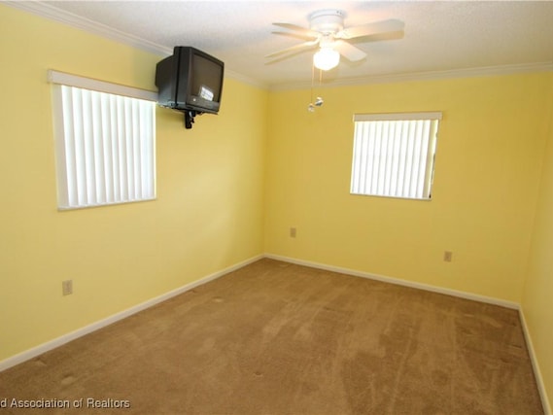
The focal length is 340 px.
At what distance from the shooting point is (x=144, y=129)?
9.61 feet

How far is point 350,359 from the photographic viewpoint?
2476mm

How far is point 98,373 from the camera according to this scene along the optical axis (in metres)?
2.16

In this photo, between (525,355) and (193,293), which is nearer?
(525,355)

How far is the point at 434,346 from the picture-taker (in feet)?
8.88

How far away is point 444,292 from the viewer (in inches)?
150

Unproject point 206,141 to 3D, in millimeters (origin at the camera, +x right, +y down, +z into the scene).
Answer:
(-749, -705, 3580)

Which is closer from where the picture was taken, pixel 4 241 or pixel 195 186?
pixel 4 241

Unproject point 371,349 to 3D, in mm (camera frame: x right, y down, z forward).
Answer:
(727, 1087, 2618)

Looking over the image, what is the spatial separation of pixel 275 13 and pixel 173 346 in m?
2.43

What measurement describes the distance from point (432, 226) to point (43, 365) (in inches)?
148

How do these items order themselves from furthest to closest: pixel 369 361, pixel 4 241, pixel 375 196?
1. pixel 375 196
2. pixel 369 361
3. pixel 4 241

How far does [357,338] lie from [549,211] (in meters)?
1.84

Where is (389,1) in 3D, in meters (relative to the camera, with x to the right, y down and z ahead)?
(0.65, -1.20, 1.99)

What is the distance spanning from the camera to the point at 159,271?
10.6 feet

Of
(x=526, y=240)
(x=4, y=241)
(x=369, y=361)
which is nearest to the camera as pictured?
(x=4, y=241)

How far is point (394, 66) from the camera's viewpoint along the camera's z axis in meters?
3.40

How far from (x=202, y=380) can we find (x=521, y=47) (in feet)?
11.2

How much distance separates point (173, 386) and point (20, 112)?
6.48 ft

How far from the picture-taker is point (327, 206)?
4.39 metres

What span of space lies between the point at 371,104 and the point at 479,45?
134cm

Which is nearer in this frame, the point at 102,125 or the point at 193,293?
the point at 102,125

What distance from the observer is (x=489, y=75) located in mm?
3385
